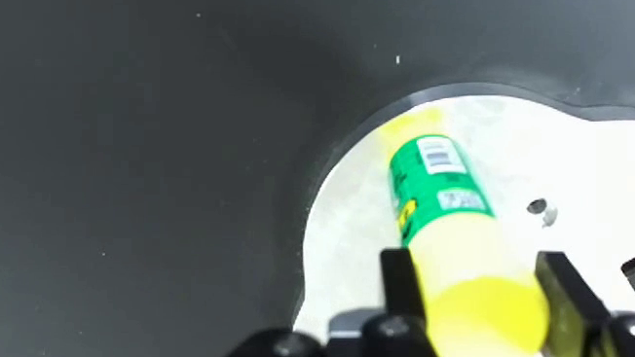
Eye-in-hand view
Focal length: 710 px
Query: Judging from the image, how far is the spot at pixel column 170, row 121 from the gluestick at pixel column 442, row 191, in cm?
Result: 15.1
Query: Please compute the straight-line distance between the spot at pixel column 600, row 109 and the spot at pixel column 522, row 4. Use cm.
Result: 5.5
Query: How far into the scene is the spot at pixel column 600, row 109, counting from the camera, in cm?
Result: 29.1
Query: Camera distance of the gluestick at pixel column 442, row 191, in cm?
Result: 19.0
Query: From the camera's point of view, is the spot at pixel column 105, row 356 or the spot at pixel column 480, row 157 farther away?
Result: spot at pixel column 105, row 356
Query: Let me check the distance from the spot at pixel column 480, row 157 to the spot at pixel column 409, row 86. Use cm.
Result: 4.2
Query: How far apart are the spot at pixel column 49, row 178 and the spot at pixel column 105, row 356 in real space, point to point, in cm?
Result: 9.6
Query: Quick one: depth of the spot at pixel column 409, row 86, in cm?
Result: 29.5
